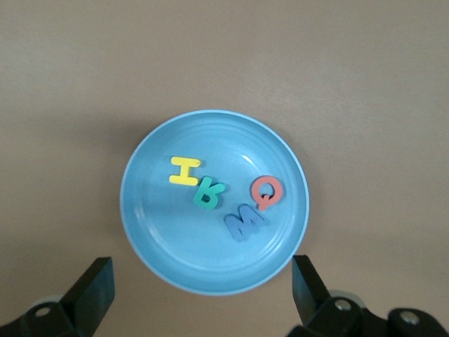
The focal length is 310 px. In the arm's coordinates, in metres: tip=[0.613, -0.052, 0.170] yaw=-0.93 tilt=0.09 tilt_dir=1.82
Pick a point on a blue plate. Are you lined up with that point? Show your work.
Blue plate: pixel (184, 240)
Spot straight below the gripper: (224, 191)
Error right in the picture ~ -0.045 m
Error up in the picture ~ -0.055 m
Picture right, in the arm's axes = (cos(yaw), sin(yaw)) = (cos(-0.93), sin(-0.93)) = (0.598, -0.802)
Picture up, in the arm's axes = (-sin(yaw), cos(yaw)) = (0.802, 0.598)
Move = error right * picture right + error up * picture up = -0.045 * (0.598, -0.802) + (-0.055) * (0.802, 0.598) = (-0.071, 0.003) m
New position = tip + move = (0.613, -0.052) + (-0.071, 0.003) = (0.542, -0.049) m
Distance to move = sqrt((-0.071)**2 + 0.003**2) = 0.071 m
Lined up (within 0.02 m)? 0.071 >= 0.02, so no
